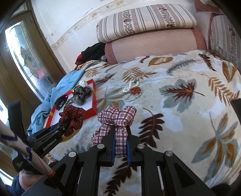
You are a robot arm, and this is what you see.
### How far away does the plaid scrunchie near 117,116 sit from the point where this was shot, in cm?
~11.4 cm

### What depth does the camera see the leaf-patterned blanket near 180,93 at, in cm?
~22.8 cm

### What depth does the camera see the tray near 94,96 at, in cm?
~34.9 cm

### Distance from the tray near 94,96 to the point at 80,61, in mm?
~754 mm

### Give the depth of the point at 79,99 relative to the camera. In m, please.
~0.355 m

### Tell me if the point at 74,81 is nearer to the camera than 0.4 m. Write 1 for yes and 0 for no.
0

